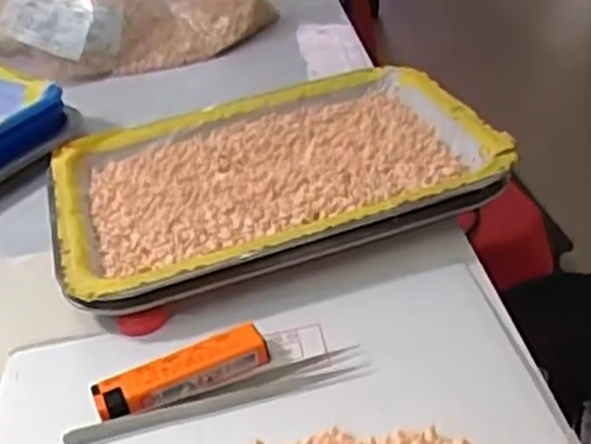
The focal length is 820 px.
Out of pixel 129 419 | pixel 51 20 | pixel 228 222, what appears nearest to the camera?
pixel 129 419

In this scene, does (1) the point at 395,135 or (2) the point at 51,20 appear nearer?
(1) the point at 395,135

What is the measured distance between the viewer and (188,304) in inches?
16.73

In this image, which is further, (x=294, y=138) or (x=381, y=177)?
(x=294, y=138)

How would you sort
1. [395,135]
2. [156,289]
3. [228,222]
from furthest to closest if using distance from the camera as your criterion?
1. [395,135]
2. [228,222]
3. [156,289]

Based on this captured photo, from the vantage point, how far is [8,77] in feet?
2.073

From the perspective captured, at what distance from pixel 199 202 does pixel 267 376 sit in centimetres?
14.6

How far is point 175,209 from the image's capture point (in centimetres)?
48.1

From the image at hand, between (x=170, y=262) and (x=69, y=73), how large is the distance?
0.352m

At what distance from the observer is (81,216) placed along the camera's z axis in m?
0.478

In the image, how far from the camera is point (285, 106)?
1.872 ft

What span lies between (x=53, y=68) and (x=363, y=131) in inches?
12.79

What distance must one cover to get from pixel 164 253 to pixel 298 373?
0.370ft

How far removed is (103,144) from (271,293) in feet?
0.609

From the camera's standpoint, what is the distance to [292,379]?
36.8cm

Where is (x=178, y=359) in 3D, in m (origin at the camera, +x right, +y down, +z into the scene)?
(-0.054, 0.063, 0.376)

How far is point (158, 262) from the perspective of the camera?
435 mm

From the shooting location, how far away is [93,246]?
45.7 centimetres

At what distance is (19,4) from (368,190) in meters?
0.407

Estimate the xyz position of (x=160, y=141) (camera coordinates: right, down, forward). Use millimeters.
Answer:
(-89, -53, 549)

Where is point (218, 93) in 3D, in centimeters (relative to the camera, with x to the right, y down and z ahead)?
(-6.9, -11.6, 74.5)

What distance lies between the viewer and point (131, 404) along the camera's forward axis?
1.180 feet

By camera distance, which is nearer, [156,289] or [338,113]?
[156,289]
